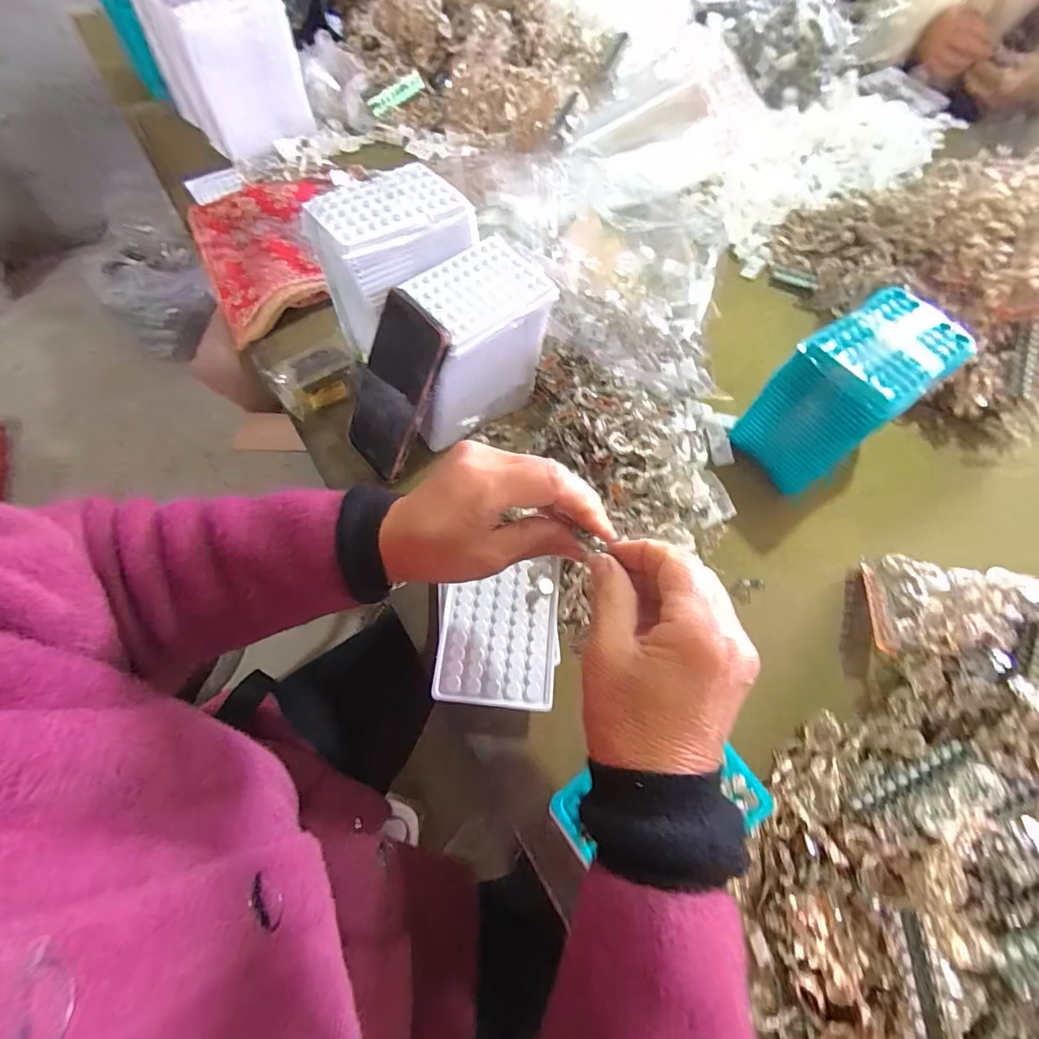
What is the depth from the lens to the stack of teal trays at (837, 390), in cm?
46.9
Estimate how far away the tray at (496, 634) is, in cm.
40.3
